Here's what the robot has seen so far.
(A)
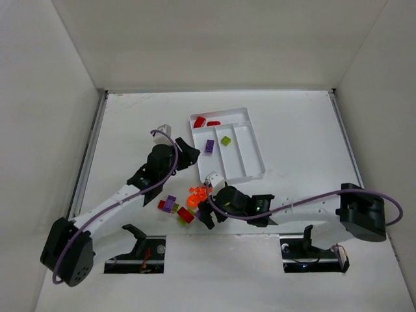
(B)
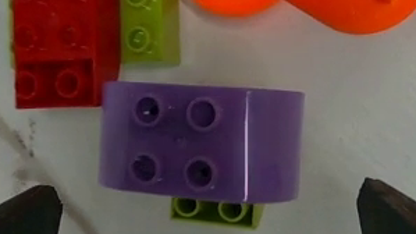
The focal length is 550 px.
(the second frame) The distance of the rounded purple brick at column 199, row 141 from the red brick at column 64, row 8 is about 7.1 cm.
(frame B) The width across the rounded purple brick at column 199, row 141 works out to 3.1 cm.
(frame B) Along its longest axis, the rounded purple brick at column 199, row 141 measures 6.0 cm.
